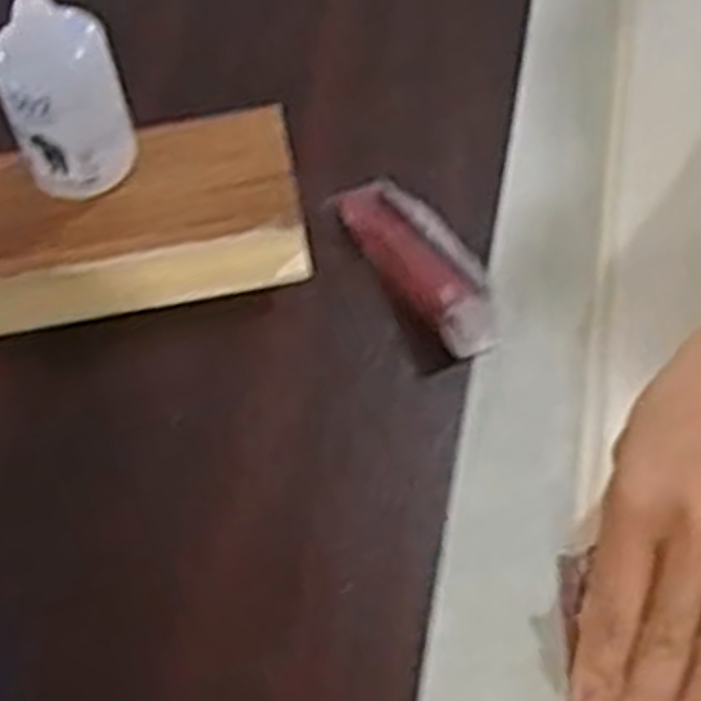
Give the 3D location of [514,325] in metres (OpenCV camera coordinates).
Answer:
(0.071, -0.011, 0.528)

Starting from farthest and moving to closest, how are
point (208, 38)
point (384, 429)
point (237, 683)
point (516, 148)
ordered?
point (208, 38), point (516, 148), point (384, 429), point (237, 683)

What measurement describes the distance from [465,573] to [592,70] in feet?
0.91

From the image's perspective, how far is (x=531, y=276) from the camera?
0.54 meters

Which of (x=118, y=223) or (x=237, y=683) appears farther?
(x=118, y=223)

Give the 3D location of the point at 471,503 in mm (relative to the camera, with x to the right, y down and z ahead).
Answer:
(48, 61, 491)

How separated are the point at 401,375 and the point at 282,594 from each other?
0.350ft

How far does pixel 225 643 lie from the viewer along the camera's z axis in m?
0.47

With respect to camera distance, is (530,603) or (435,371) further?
(435,371)

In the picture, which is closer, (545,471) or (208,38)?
(545,471)

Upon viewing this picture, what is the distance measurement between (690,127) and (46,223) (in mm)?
300

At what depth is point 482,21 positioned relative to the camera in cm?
63.9

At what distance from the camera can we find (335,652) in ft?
1.53

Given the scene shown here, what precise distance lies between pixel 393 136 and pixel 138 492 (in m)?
0.21

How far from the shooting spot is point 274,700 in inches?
18.04

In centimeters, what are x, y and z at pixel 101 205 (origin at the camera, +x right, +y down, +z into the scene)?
(-10.8, -6.3, 52.7)

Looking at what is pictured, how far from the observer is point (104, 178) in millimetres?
522

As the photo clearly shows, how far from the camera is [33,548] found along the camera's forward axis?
19.63 inches

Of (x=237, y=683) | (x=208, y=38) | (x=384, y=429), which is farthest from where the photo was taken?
(x=208, y=38)

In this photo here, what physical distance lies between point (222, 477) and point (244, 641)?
0.07 metres

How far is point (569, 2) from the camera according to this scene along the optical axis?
2.108 ft

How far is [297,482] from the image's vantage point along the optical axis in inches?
19.92

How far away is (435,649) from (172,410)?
0.504 ft
